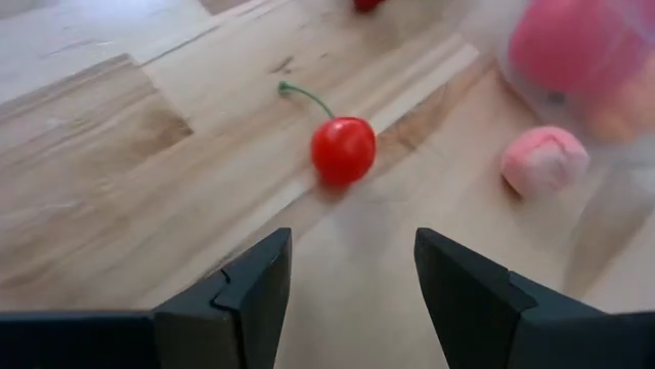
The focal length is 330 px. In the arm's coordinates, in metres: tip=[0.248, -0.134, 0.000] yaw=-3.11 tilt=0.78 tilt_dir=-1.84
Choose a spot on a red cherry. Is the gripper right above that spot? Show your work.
Red cherry: pixel (343, 151)
Spot straight below the gripper: (348, 252)
Gap right in the image: about -0.006 m
Gap up in the image: about 0.032 m
Image right, in the arm's axes = (cos(yaw), sin(yaw)) = (cos(-3.11), sin(-3.11)) = (-1.000, -0.032)
Image up, in the arm's axes = (-sin(yaw), cos(yaw)) = (0.032, -1.000)
Move = gap right * image right + gap up * image up = -0.006 * (-1.000, -0.032) + 0.032 * (0.032, -1.000) = (0.007, -0.032) m
Goal = tip + move = (0.248, -0.134) + (0.007, -0.032) = (0.255, -0.166) m
Distance to move = sqrt(0.007^2 + (-0.032)^2) = 0.033 m
Lined up (within 0.02 m)? 0.033 >= 0.02, so no
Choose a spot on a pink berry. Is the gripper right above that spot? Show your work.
Pink berry: pixel (541, 162)
Spot straight below the gripper: (348, 252)
Gap right in the image: about 0.078 m
Gap up in the image: about 0.037 m
Image right, in the arm's axes = (cos(yaw), sin(yaw)) = (cos(-3.11), sin(-3.11)) = (-1.000, -0.032)
Image up, in the arm's axes = (-sin(yaw), cos(yaw)) = (0.032, -1.000)
Move = gap right * image right + gap up * image up = 0.078 * (-1.000, -0.032) + 0.037 * (0.032, -1.000) = (-0.077, -0.039) m
Goal = tip + move = (0.248, -0.134) + (-0.077, -0.039) = (0.171, -0.173) m
Distance to move = sqrt((-0.077)^2 + (-0.039)^2) = 0.086 m
Lined up (within 0.02 m)? 0.086 >= 0.02, so no
